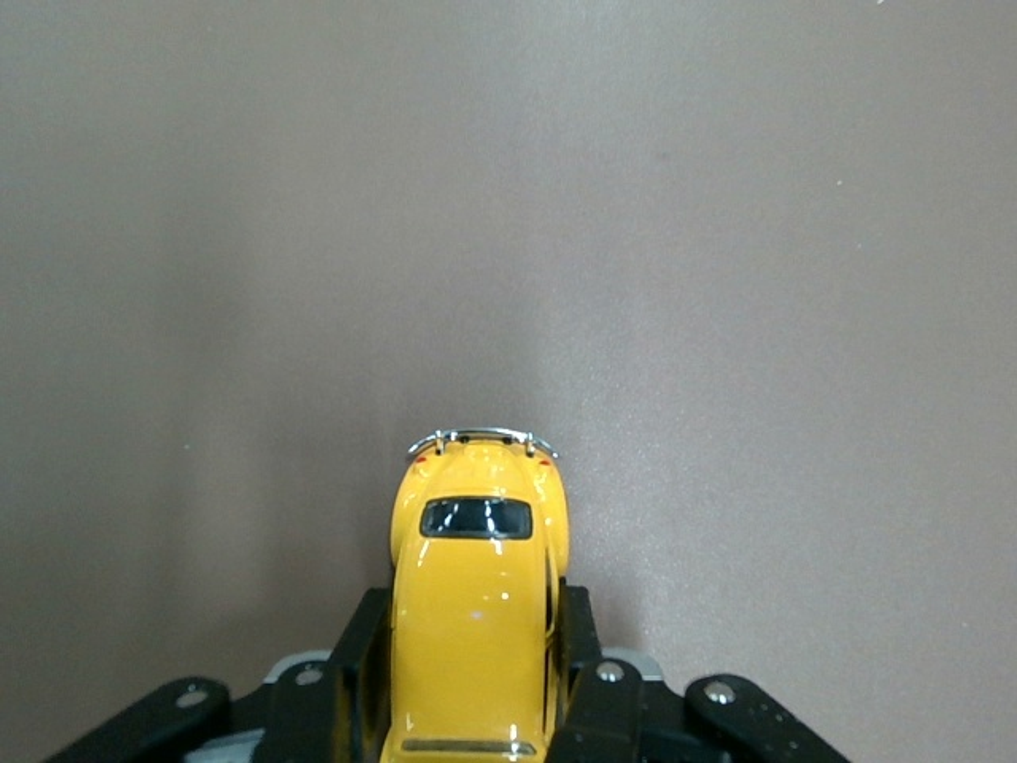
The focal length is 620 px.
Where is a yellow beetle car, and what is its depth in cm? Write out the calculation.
Location: (482, 509)
Edge pixels: (393, 593), (557, 600)
Size in pixels = √((557 − 393)² + (600 − 593)²) = 164 px
Physical size ≈ 3.6 cm
Depth = focal length × physical size / size in pixels = 620 × 3.6 / 164 = 13.6 cm
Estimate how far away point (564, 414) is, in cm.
17.5
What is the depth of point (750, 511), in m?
0.172
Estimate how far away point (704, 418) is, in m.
0.175
